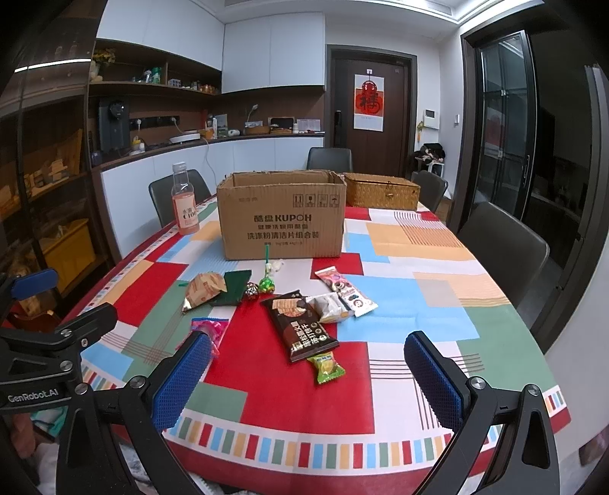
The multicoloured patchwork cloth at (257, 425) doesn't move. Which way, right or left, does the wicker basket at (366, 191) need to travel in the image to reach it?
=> Left.
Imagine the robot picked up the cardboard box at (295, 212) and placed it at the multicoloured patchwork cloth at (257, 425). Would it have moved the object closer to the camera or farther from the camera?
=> Closer.
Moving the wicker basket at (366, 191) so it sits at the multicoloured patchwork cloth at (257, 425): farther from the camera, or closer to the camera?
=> Closer.
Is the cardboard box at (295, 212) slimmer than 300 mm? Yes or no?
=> Yes.
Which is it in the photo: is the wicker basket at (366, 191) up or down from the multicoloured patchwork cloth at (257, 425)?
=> Up.
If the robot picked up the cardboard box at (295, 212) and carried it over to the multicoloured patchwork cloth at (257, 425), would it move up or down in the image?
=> Down.
